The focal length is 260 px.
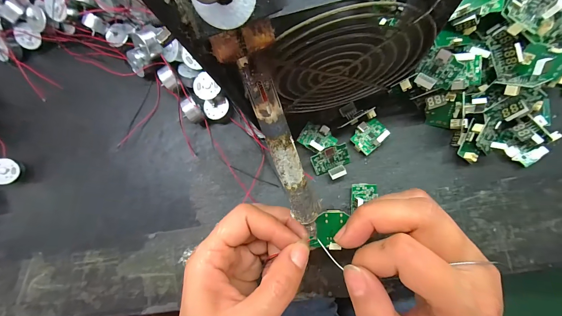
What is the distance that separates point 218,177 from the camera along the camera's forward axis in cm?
23.7

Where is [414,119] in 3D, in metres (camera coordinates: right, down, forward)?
(0.115, -0.033, 0.225)

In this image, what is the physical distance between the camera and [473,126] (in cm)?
19.9

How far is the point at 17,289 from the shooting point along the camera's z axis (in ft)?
0.79

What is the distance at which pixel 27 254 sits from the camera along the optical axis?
9.71 inches

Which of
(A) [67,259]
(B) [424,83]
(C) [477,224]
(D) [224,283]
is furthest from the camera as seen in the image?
(A) [67,259]

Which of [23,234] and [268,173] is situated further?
[23,234]

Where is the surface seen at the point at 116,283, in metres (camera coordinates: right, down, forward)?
(-0.148, 0.112, 0.234)

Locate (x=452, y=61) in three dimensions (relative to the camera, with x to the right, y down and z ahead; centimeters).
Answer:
(11.6, -6.5, 17.6)

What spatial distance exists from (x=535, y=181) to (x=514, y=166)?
18 millimetres

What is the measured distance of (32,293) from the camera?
24.0 cm

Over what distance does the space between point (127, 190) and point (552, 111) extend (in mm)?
371

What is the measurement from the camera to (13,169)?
24.6 cm

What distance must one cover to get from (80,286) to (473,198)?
34.7 cm

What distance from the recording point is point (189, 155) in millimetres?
242

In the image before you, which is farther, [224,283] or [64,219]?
[64,219]

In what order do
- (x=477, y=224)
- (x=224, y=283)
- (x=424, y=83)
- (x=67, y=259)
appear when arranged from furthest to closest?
(x=67, y=259), (x=477, y=224), (x=424, y=83), (x=224, y=283)

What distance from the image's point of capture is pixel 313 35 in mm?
124

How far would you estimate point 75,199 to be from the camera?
0.25 metres

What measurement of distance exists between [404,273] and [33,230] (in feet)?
1.07

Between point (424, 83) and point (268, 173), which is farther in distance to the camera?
point (268, 173)

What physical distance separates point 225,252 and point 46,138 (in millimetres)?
250

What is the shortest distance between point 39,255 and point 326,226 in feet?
0.90
